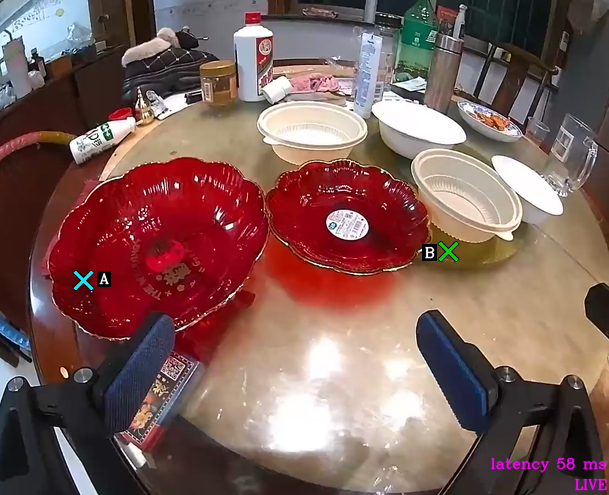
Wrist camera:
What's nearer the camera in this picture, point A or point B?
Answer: point A
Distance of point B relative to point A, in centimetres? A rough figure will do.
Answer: 37 centimeters
